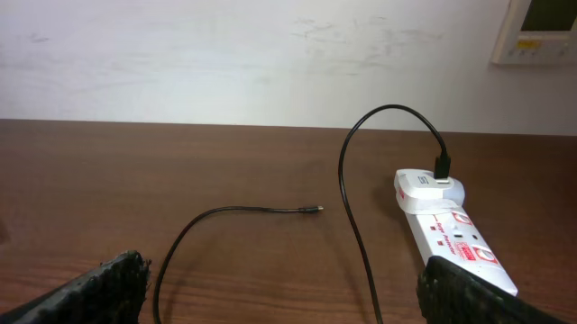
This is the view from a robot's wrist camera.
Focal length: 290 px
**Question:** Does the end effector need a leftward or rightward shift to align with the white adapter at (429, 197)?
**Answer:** right

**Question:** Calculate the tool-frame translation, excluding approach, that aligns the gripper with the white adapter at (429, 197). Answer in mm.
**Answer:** 161 millimetres to the right and 103 millimetres down

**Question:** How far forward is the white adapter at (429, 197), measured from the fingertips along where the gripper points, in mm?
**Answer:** about 212 millimetres

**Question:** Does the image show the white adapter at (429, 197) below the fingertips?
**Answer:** no

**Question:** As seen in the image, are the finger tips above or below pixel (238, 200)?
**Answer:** below

